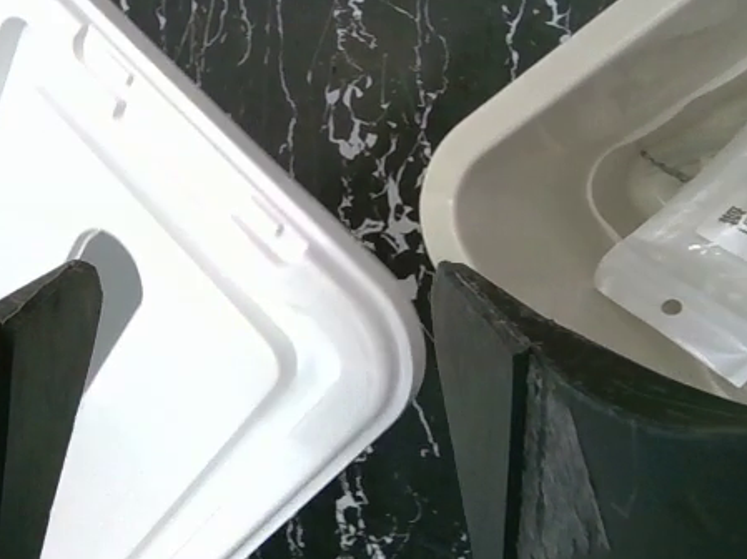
<question>One statement says the lid is right of the image centre; another says it is left. Which should be accepted, the second or the first?</question>
<answer>The second.</answer>
<question>If the lid were dragged vertically to the bottom of the photo, would the bottom-right quarter contain it?</question>
<answer>No.</answer>
